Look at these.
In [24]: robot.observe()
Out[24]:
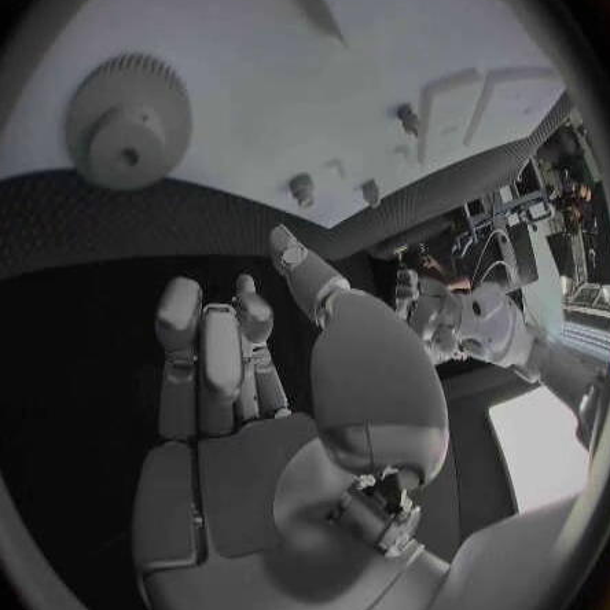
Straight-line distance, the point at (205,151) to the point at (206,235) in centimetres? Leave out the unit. 11.7
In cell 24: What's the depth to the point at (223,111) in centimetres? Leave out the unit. 7.2
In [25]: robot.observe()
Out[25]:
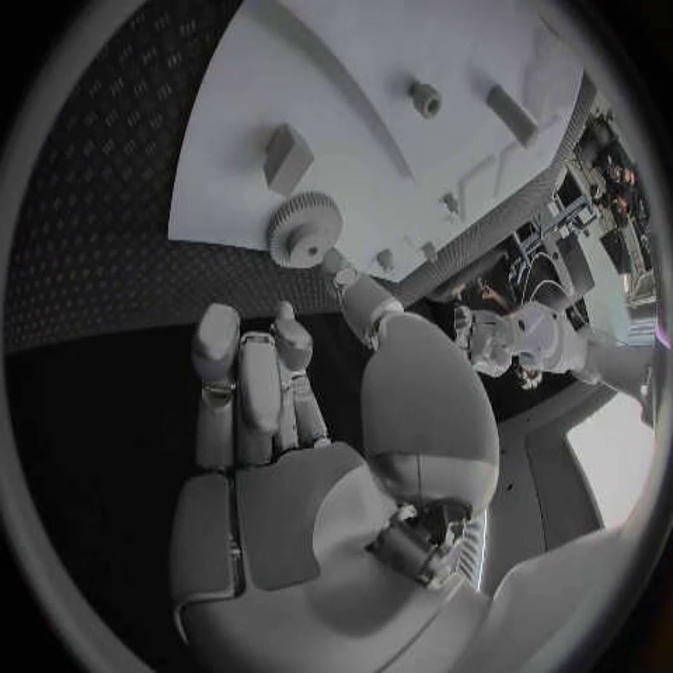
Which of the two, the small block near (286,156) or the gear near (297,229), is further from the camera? gear
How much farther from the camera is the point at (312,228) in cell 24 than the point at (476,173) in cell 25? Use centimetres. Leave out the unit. 17.5
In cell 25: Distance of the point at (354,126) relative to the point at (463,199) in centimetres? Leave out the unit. 18.6
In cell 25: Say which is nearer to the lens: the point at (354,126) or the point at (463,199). point at (354,126)
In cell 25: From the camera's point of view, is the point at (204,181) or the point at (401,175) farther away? point at (401,175)
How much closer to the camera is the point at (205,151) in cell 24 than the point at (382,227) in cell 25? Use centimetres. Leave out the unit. 10.1
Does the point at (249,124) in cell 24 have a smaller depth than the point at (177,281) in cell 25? yep
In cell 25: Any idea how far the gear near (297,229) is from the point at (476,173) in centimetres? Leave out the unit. 20.1
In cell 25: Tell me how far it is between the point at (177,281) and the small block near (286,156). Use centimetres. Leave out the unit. 12.6
